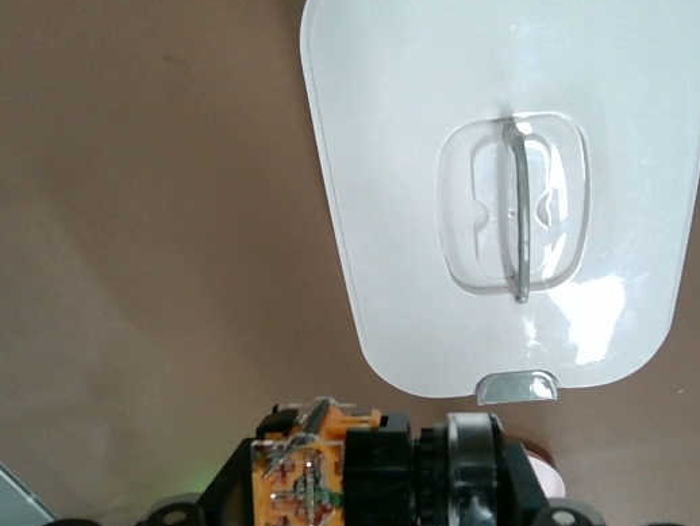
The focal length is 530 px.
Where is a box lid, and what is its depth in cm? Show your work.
Location: (627, 114)
Edge pixels: (325, 176), (697, 176)
Size in pixels = 697 - 325 = 372 px
True size ≈ 23.4 cm
Depth = focal length * true size / size in pixels = 530 * 23.4 / 372 = 33.3 cm
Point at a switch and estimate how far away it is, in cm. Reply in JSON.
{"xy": [370, 499], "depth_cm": 13.0}
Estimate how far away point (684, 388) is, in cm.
62.2
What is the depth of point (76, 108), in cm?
46.2
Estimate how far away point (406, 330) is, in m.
0.391
